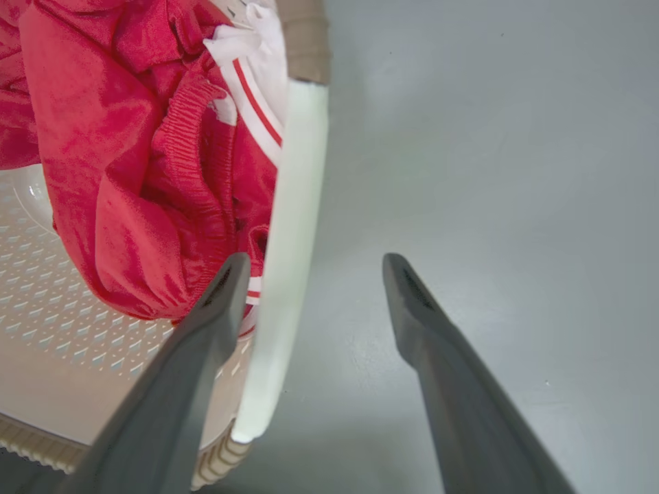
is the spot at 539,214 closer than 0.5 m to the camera yes
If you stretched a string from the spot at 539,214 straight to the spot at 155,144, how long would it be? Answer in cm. It comes to 26 cm.
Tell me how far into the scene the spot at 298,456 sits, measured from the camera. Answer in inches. 15 in or so.
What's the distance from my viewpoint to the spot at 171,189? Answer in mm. I'd estimate 190 mm.
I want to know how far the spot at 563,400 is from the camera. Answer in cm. The spot at 563,400 sits about 30 cm away.
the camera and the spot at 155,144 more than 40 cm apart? no
